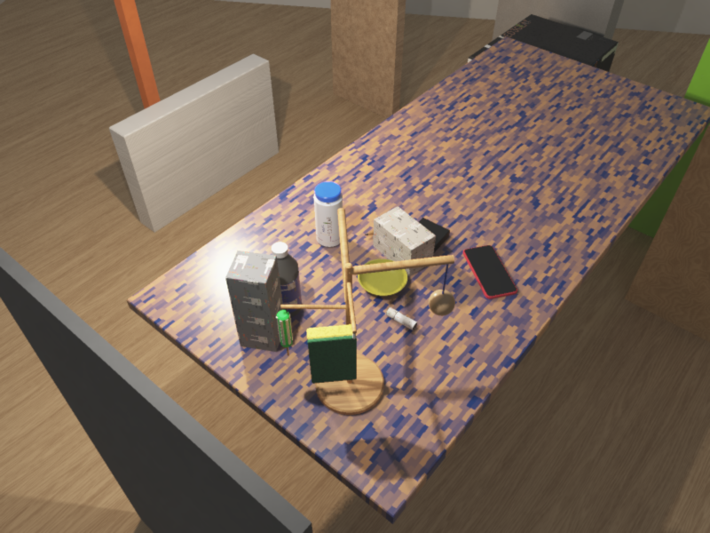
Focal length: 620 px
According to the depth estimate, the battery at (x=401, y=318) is 4.1 feet from the camera.
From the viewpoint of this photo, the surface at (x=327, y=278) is 4.4 feet away.
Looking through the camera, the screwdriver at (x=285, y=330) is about 3.3 feet away.
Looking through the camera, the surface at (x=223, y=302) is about 4.2 feet away.
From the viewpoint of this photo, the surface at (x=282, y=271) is 3.8 feet away.
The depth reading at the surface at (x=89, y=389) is 3.3 feet.
